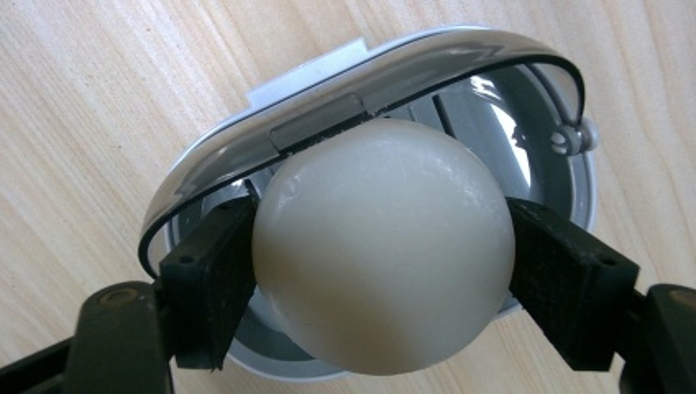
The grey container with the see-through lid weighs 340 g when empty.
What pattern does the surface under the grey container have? It has a light wood-grain pattern with fine streaks.
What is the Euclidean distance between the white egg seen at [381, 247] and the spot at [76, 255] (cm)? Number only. 14.9
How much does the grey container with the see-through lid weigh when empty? It weighs 340 g when empty.
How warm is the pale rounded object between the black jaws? Can't tell from the photo
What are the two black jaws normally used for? Gripping and holding objects
